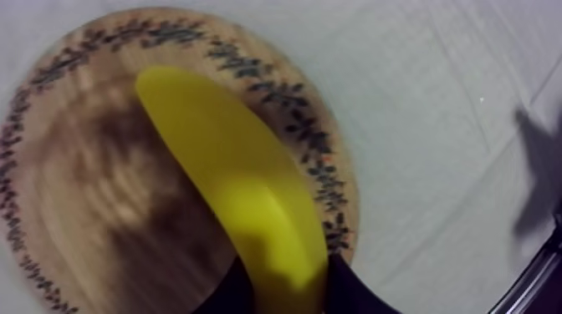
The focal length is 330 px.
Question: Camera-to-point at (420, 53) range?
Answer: Approximately 25.1 cm.

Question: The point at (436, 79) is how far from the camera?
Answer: Around 25.5 cm.

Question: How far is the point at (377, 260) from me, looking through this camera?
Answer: Somewhere near 27.7 cm.

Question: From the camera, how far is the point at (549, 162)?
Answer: Looks like 27.7 cm.

